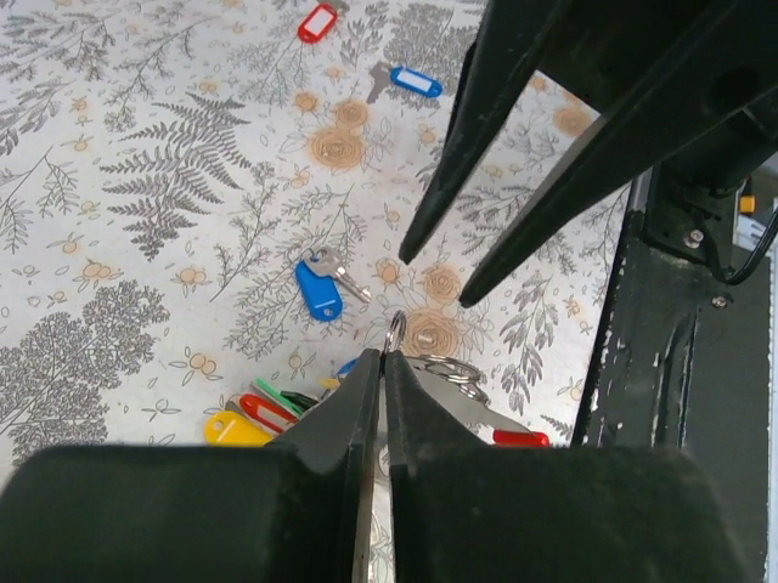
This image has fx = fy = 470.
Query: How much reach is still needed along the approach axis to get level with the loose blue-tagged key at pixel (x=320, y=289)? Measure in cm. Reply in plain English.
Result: In the gripper's forward direction, the gap from the tips to the loose blue-tagged key at pixel (x=320, y=289) measures 12.3 cm.
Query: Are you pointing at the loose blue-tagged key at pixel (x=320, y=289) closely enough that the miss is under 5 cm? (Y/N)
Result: N.
